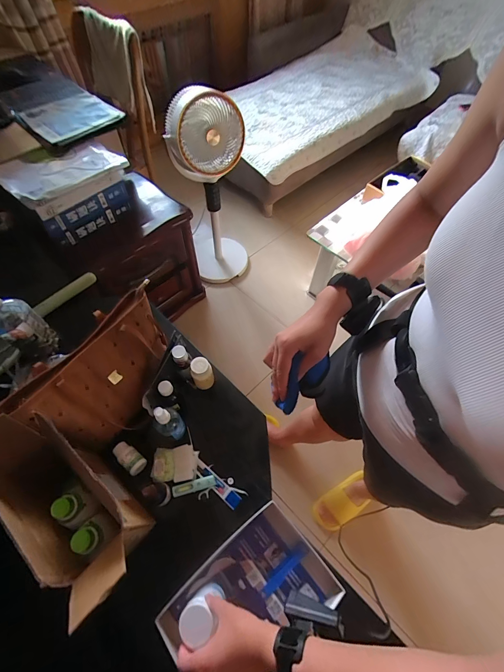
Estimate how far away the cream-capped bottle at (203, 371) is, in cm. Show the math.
Edge pixels: (197, 356), (205, 390)
Real size ≈ 8.5 cm
Apparent size = sqrt((205 - 197)^2 + (390 - 356)^2) = 35 px
Focal length ≈ 310 px
Depth = focal length * real size / apparent size = 310 * 8.5 / 35 = 75.3 cm
